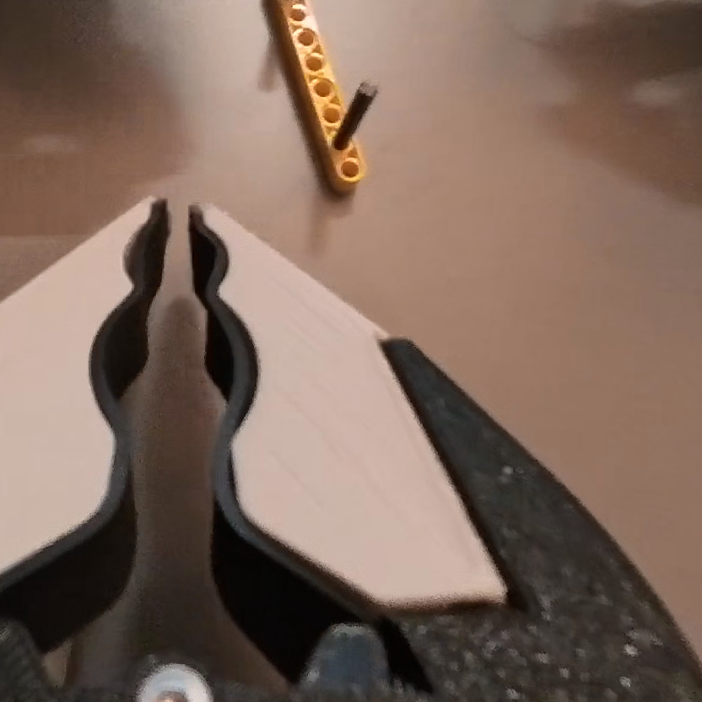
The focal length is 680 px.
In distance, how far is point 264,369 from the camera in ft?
0.300

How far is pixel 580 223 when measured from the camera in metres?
0.196

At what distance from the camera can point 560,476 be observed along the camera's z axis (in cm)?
17.8

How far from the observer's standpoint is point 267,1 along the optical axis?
0.609ft

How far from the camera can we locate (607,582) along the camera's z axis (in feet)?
0.249

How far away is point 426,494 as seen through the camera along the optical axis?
80mm

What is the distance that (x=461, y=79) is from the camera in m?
0.197

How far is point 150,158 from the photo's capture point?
16.6cm
